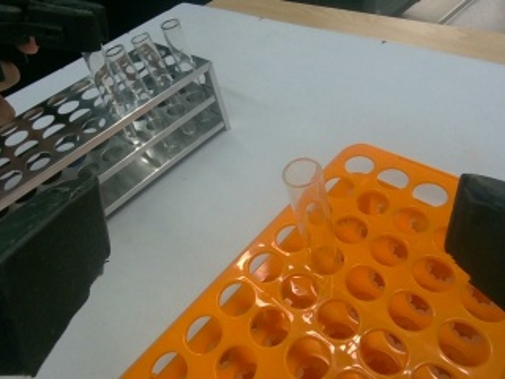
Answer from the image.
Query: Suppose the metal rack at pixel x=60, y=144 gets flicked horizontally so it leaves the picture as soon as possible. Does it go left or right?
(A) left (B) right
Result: (A)
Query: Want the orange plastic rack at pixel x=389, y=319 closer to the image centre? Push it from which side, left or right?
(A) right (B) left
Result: (A)
